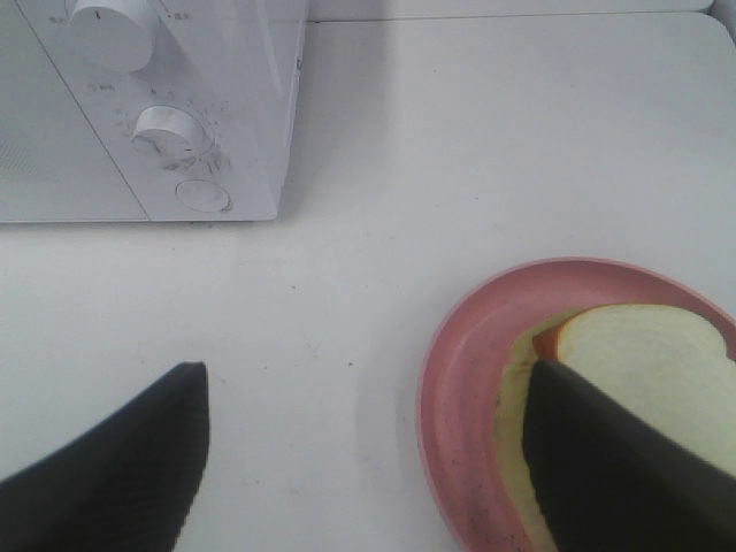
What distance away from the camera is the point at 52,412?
0.362 m

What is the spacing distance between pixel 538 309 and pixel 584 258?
0.143 ft

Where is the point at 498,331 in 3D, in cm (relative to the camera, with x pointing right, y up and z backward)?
(8.2, -4.9, -36.4)

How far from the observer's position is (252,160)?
35.8 cm

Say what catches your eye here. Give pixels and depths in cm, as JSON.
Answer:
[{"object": "pink plate", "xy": [444, 391], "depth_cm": 35.1}, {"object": "sandwich", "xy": [644, 357], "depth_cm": 30.9}]

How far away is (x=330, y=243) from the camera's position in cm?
41.9

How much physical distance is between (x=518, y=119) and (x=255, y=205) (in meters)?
0.231

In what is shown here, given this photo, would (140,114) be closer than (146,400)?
No

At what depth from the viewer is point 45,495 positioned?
7.0 cm

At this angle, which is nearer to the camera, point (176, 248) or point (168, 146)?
point (168, 146)

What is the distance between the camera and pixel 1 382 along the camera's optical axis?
1.225 feet

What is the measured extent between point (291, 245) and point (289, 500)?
0.173m

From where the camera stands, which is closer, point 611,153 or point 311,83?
point 611,153

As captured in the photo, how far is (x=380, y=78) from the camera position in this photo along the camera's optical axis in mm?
510

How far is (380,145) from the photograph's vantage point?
46.8 cm

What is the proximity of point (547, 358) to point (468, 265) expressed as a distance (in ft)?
0.331

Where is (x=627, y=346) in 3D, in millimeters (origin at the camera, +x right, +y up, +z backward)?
(140, -50, -313)

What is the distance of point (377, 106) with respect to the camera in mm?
492
